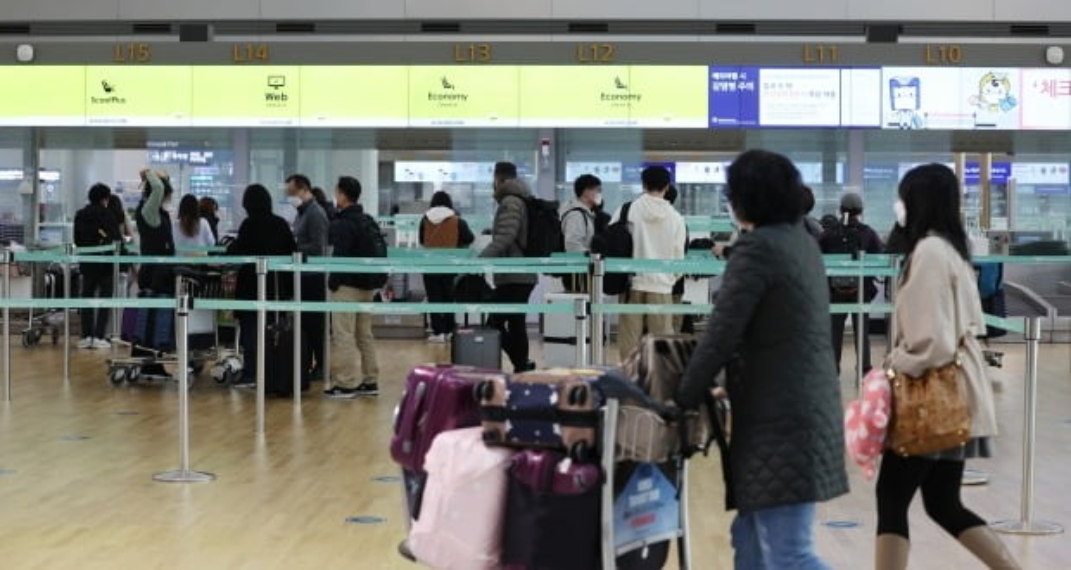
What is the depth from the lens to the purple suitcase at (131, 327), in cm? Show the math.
Opposite edges: (133, 307), (133, 342)
Physical size across the line of sight ≈ 27.1 cm
Apparent size = 342 − 307 = 35 px
Focal length ≈ 1510 px
Depth = focal length × physical size / apparent size = 1510 × 27.1 / 35 = 1169.2 cm
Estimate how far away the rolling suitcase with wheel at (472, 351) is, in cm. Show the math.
Opposite edges: (450, 348), (501, 348)
Physical size across the line of sight ≈ 34.8 cm
Apparent size = 501 − 450 = 51 px
Depth = focal length × physical size / apparent size = 1510 × 34.8 / 51 = 1030.4 cm
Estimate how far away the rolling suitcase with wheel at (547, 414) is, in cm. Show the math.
Opposite edges: (478, 401), (603, 402)
Physical size across the line of sight ≈ 33.5 cm
Apparent size = √((603 − 478)² + (402 − 401)²) = 125 px
Depth = focal length × physical size / apparent size = 1510 × 33.5 / 125 = 404.7 cm
